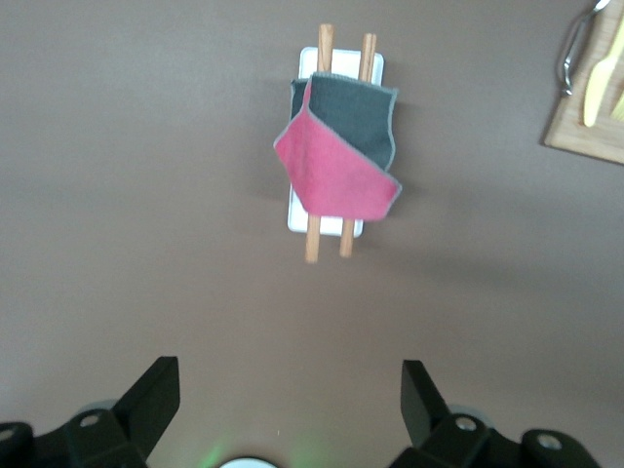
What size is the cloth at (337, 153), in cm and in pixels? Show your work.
Physical span ≈ 14.2 cm
Endpoints: (337, 75), (337, 215)
Span in pixels = 215 − 75 = 140 px
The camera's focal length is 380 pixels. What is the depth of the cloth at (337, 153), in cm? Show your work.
Depth = focal length × physical span / span in pixels = 380 × 14.2 / 140 = 38.5 cm
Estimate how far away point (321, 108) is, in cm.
37.7
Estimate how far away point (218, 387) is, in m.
0.632
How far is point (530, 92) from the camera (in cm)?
48.6
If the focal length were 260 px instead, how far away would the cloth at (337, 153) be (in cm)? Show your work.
Depth = focal length × physical span / span in pixels = 260 × 14.2 / 140 = 26.4 cm
